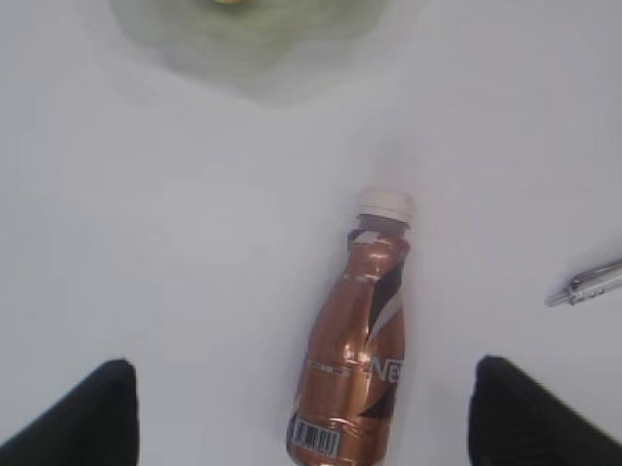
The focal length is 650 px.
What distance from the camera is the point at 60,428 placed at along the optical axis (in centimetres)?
9.2

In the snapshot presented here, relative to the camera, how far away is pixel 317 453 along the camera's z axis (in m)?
0.36

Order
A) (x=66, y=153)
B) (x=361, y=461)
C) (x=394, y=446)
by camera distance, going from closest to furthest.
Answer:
(x=361, y=461) → (x=394, y=446) → (x=66, y=153)

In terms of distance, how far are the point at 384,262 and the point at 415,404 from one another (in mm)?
100

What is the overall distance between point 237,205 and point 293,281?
0.06 meters

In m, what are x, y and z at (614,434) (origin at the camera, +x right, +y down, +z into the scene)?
(0.181, 0.121, 0.398)

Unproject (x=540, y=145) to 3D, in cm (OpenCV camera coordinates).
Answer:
(14.5, -5.5, 41.7)

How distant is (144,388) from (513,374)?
35.8 centimetres

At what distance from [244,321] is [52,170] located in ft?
0.56

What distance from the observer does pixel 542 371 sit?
0.40 meters

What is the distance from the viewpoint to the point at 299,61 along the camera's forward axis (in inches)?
17.21

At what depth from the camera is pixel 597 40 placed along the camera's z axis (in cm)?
41.9

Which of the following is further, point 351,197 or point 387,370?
point 351,197

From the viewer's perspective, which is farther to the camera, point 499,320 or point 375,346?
point 499,320

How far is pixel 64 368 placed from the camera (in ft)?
1.42

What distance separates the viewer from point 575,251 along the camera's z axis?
0.41 metres

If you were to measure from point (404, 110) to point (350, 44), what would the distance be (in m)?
0.06

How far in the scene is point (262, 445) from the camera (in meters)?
0.42

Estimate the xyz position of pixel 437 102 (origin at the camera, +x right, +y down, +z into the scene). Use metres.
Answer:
(0.082, -0.085, 0.426)

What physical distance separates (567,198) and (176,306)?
0.26 meters

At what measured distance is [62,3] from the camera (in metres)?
0.46

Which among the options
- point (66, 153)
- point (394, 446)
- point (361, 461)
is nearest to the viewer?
point (361, 461)

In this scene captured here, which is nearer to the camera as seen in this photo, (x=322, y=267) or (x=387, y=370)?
(x=387, y=370)
